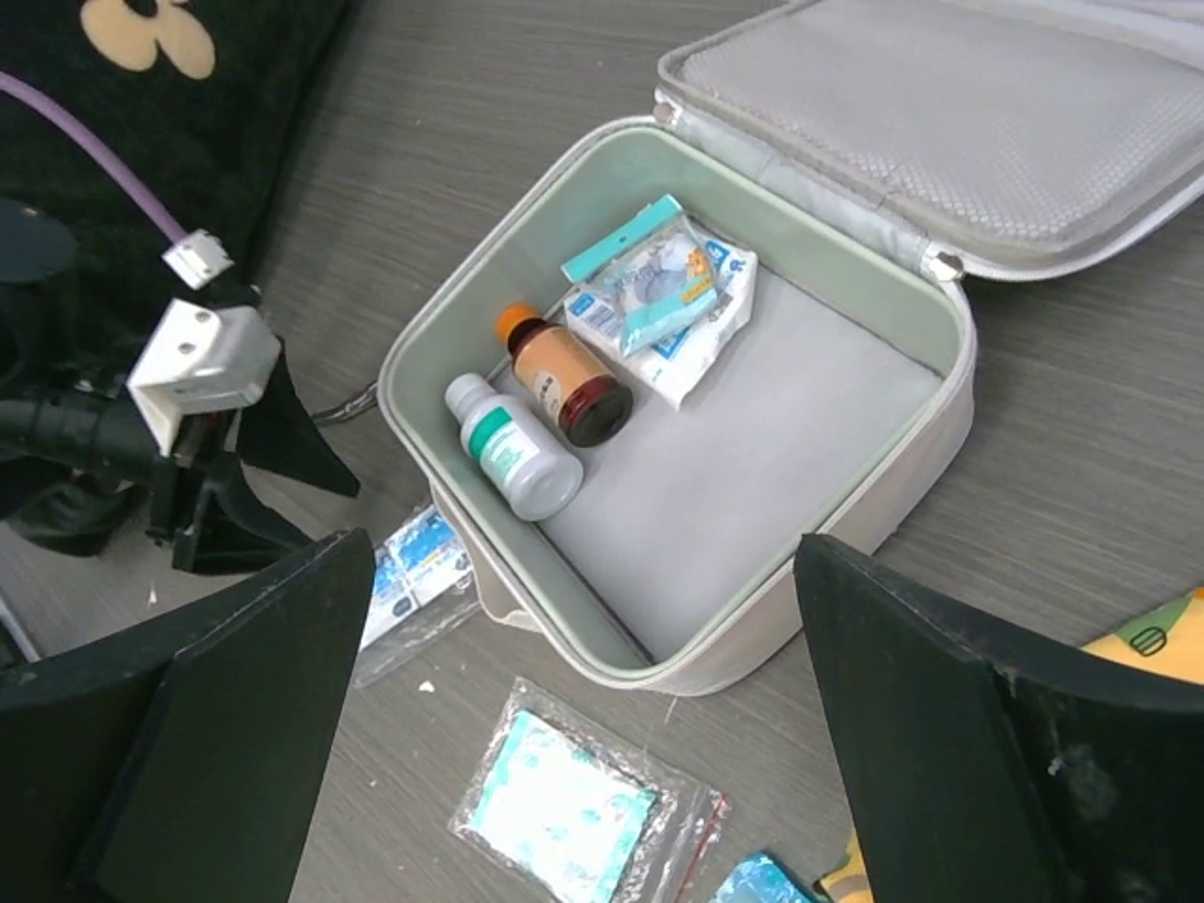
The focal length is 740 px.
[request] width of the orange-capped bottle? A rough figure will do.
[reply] 39 mm.
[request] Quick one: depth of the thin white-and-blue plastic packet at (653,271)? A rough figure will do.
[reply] 413 mm.
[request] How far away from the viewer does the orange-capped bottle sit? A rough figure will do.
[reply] 400 mm.
